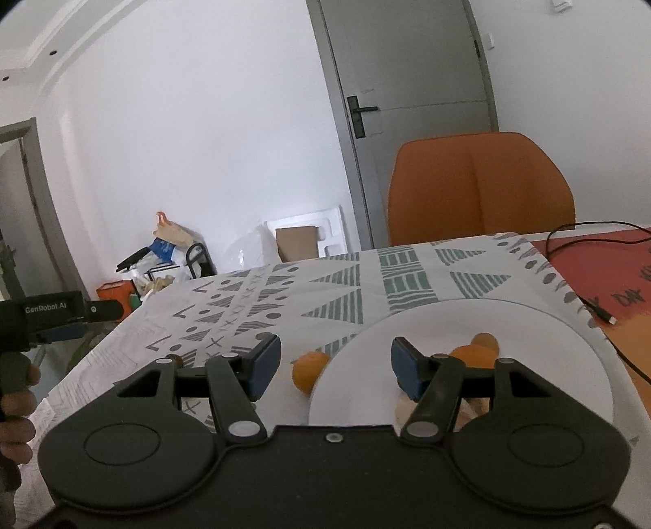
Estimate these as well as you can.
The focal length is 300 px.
<question>Could you estimate how far the spot at pixel (235, 325) is from the camera, in mm? Answer in a sentence.</question>
<answer>The spot at pixel (235, 325) is at a depth of 366 mm.</answer>
<question>the depth at the spot at pixel (97, 114), in mm? Answer in a sentence.</question>
<answer>In this image, the depth of the spot at pixel (97, 114) is roughly 1566 mm.</answer>
<question>Please tell me the depth of the spot at pixel (523, 348) as seen from the camera. In mm, please. Answer in a sentence.</question>
<answer>By my estimate, the spot at pixel (523, 348) is 205 mm from the camera.</answer>
<question>Find the distance between the spot at pixel (162, 426) and the camera. In mm, please. Answer in a sentence.</question>
<answer>The camera depth at the spot at pixel (162, 426) is 51 mm.</answer>
<question>How far is the spot at pixel (432, 167) from where the picture was taken, in mm? Answer in a sentence.</question>
<answer>The z-distance from the camera to the spot at pixel (432, 167) is 671 mm.</answer>
<question>The spot at pixel (179, 288) is how far from the camera, in mm? Answer in a sentence.</question>
<answer>From where the picture was taken, the spot at pixel (179, 288) is about 554 mm away.</answer>
